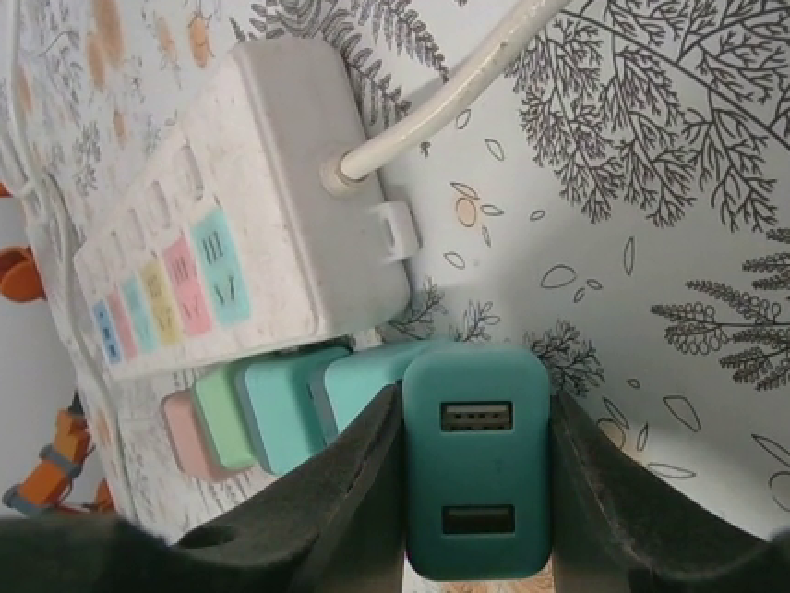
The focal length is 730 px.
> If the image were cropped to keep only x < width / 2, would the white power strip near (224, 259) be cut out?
No.
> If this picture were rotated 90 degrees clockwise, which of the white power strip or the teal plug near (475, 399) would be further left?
The teal plug.
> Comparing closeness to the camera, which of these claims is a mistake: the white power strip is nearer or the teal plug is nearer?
The white power strip is nearer.
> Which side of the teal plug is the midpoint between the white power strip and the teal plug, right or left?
Left.
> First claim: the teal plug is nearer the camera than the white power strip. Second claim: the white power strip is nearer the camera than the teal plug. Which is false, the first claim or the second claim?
The second claim.
